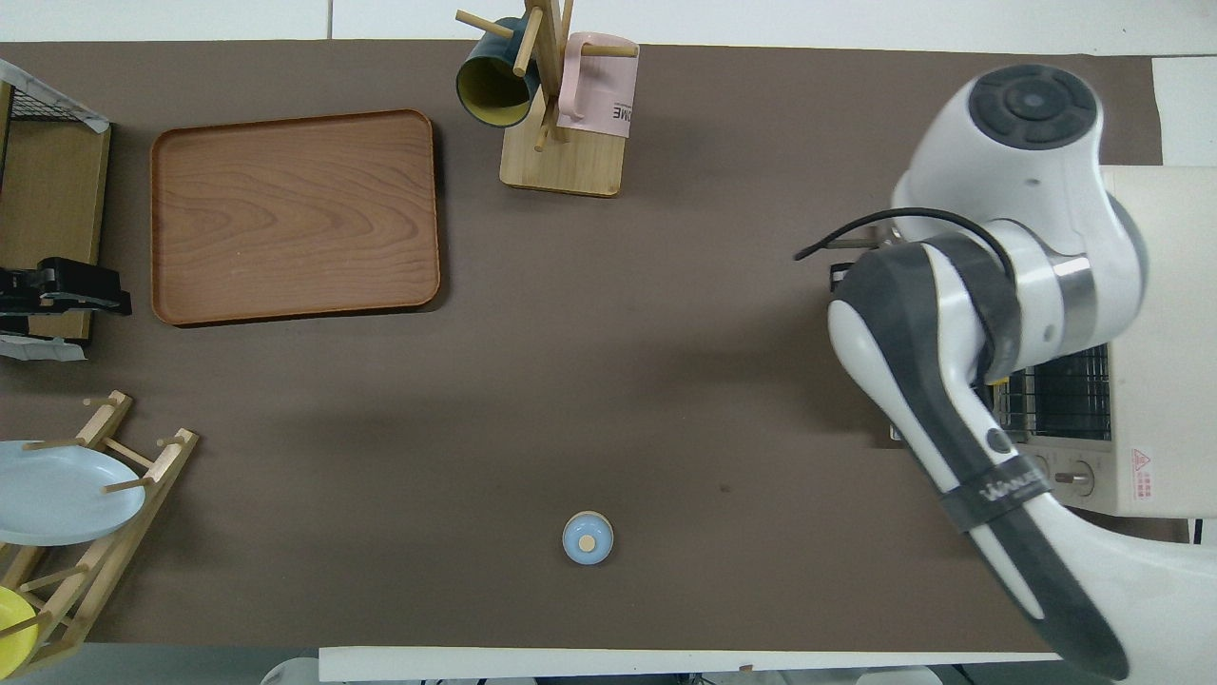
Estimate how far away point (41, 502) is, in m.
0.71
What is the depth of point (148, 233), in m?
0.85
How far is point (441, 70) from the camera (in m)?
0.88
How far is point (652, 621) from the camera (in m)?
0.82
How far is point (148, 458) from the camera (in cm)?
82.3
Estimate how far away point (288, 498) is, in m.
0.83
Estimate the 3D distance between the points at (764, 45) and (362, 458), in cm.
76.6
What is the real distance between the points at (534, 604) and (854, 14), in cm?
89.2
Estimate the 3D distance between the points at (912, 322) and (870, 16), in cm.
71.1
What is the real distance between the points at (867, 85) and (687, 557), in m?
0.67
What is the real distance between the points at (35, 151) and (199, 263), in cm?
26.2
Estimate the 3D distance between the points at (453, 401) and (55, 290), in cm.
43.5
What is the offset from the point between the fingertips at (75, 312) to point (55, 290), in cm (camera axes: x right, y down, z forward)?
6.6, -1.1, -9.9
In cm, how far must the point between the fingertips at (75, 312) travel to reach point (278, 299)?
27.5
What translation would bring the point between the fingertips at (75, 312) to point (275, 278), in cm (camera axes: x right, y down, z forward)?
3.8, -5.7, 27.2
